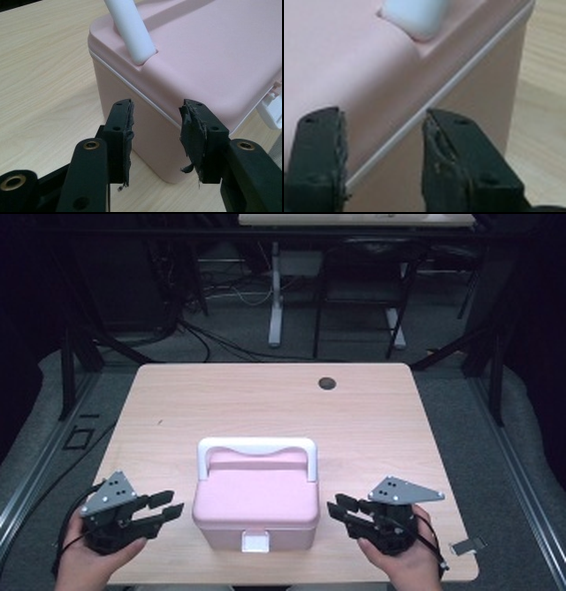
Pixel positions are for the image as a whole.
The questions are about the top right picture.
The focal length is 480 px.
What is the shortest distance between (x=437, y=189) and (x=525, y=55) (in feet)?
0.935

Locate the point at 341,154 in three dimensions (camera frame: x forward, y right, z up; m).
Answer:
(0.089, -0.016, -0.009)

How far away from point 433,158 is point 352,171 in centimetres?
6.0

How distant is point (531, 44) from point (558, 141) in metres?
0.090

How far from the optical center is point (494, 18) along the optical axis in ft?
0.582

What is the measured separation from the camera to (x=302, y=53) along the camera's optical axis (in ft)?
0.474

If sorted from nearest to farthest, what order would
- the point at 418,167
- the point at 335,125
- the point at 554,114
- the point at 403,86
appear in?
the point at 335,125 < the point at 403,86 < the point at 418,167 < the point at 554,114

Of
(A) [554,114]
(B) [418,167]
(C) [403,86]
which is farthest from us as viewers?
(A) [554,114]

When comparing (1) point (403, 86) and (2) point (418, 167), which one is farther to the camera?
(2) point (418, 167)

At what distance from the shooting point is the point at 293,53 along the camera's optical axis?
0.145 metres

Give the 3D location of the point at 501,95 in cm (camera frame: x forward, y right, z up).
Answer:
(21.9, 3.3, 0.5)

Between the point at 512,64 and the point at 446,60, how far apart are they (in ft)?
0.183

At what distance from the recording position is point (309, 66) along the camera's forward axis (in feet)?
0.461

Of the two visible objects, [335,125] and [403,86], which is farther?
[403,86]

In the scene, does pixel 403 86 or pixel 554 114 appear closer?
pixel 403 86

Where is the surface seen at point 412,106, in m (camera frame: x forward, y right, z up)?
(0.159, -0.005, 0.000)

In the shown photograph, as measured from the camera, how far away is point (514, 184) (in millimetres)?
76

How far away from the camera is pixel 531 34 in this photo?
0.377 metres

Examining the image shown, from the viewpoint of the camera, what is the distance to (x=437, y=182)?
9.0 centimetres

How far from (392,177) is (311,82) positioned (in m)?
0.049

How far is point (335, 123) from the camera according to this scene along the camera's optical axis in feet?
0.307

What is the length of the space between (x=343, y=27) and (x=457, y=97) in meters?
0.052

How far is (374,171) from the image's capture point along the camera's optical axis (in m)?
0.154
